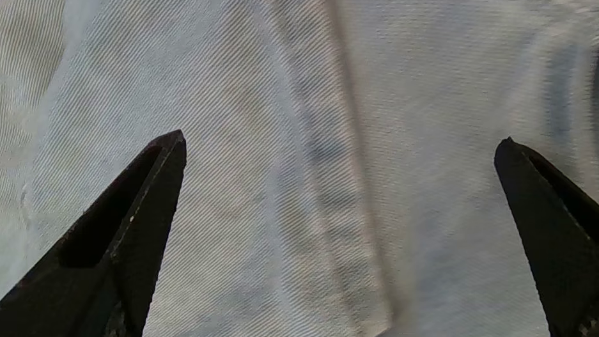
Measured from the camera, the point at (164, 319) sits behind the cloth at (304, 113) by 1.2 inches.
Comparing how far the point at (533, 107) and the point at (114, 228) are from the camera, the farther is the point at (533, 107).
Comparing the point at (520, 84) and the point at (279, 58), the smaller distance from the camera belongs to the point at (520, 84).
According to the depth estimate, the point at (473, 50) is 4.8 inches from the camera.
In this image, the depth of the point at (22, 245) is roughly 9.1 inches.
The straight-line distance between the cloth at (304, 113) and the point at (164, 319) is 4.4 inches.
